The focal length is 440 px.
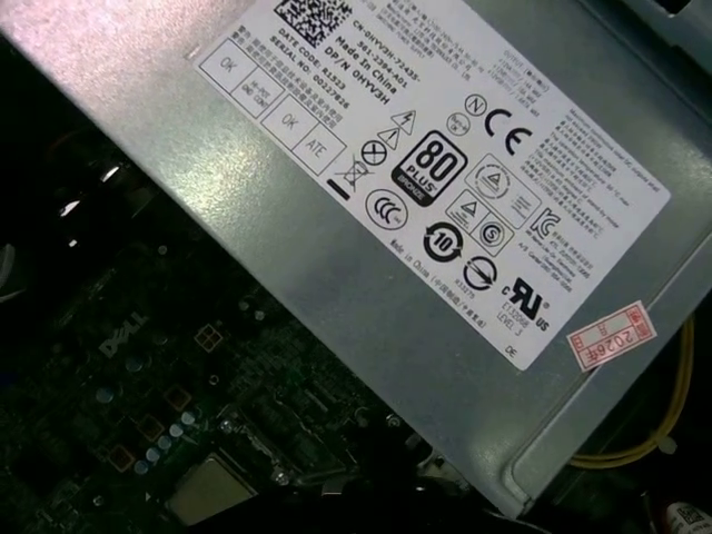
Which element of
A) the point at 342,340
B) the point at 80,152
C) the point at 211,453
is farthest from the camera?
the point at 211,453

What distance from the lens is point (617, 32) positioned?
0.261 ft

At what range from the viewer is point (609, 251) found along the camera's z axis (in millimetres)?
77

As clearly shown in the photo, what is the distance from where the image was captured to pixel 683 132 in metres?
0.079

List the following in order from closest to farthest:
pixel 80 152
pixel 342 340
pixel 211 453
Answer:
pixel 342 340, pixel 80 152, pixel 211 453

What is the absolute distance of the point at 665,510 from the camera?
0.549 ft

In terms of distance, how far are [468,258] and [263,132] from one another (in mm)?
41

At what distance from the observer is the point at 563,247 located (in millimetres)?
77

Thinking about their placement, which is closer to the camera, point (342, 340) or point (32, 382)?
point (342, 340)

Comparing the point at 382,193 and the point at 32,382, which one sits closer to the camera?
the point at 382,193

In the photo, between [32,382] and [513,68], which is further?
[32,382]

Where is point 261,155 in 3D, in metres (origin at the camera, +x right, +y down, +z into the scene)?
(-0.016, -0.020, 0.075)

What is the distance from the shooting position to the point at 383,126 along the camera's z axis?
0.250 ft

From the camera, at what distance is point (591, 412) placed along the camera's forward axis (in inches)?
2.95

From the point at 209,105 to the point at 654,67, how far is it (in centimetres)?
8.0

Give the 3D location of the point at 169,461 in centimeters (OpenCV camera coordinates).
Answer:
(-8.7, 8.8, 20.3)

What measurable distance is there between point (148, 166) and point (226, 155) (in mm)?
13

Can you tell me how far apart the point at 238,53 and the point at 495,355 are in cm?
6.8

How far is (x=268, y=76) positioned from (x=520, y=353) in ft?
0.211

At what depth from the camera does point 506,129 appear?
0.254ft

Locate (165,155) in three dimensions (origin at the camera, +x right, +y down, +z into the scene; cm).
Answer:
(-3.2, -2.0, 7.4)

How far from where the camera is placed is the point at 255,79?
7.6cm

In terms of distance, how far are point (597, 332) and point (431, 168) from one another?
0.133 ft
